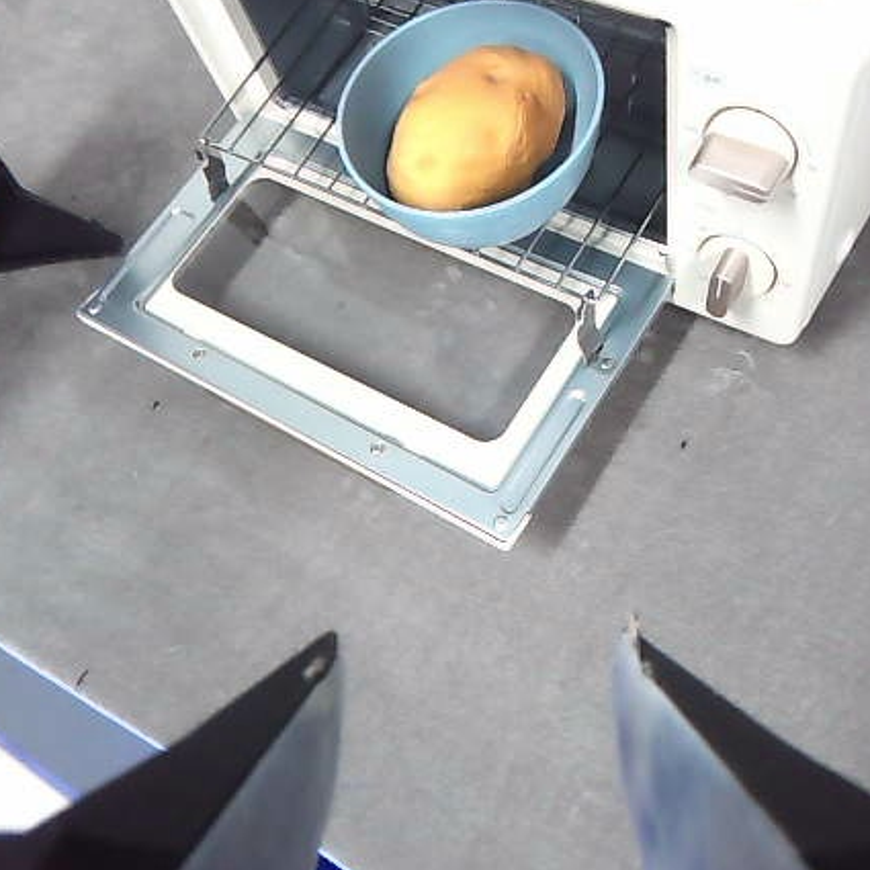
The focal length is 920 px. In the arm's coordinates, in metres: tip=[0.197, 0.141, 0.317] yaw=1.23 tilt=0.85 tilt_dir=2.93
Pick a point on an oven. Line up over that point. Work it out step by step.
Oven: pixel (832, 132)
Where the gripper would land: (570, 856)
Offset right in the picture ≈ 0.107 m
Offset up in the picture ≈ 0.220 m
Picture right, in the arm's axes = (cos(yaw), sin(yaw)) = (cos(1.23), sin(1.23)) = (0.334, 0.942)
Picture up, in the arm's axes = (-sin(yaw), cos(yaw)) = (-0.942, 0.334)
Move = offset right × picture right + offset up × picture up = 0.107 × (0.334, 0.942) + 0.220 × (-0.942, 0.334) = (-0.172, 0.174) m
Target = tip + move = (0.197, 0.141) + (-0.172, 0.174) = (0.025, 0.315) m
Distance to move = √((-0.172)² + 0.174²) = 0.245 m
Lined up before moving (within 0.02 m)? 0.245 ≥ 0.02, so no
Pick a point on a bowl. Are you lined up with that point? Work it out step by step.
Bowl: pixel (459, 228)
Where the gripper would land: (570, 856)
Offset right in the picture ≈ -0.034 m
Offset up in the picture ≈ 0.244 m
Picture right, in the arm's axes = (cos(yaw), sin(yaw)) = (cos(1.23), sin(1.23)) = (0.334, 0.942)
Picture up, in the arm's axes = (-sin(yaw), cos(yaw)) = (-0.942, 0.334)
Move = offset right × picture right + offset up × picture up = -0.034 × (0.334, 0.942) + 0.244 × (-0.942, 0.334) = (-0.241, 0.049) m
Target = tip + move = (0.197, 0.141) + (-0.241, 0.049) = (-0.044, 0.190) m
Distance to move = √((-0.241)² + 0.049²) = 0.246 m
Lined up (within 0.02 m)? 0.246 ≥ 0.02, so no
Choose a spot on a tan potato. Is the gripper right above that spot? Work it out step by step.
Tan potato: pixel (482, 127)
Where the gripper would land: (570, 856)
Offset right in the picture ≈ -0.024 m
Offset up in the picture ≈ 0.285 m
Picture right, in the arm's axes = (cos(yaw), sin(yaw)) = (cos(1.23), sin(1.23)) = (0.334, 0.942)
Picture up, in the arm's axes = (-sin(yaw), cos(yaw)) = (-0.942, 0.334)
Move = offset right × picture right + offset up × picture up = -0.024 × (0.334, 0.942) + 0.285 × (-0.942, 0.334) = (-0.276, 0.073) m
Target = tip + move = (0.197, 0.141) + (-0.276, 0.073) = (-0.079, 0.214) m
Distance to move = √((-0.276)² + 0.073²) = 0.285 m
Lined up (within 0.02 m)? 0.285 ≥ 0.02, so no
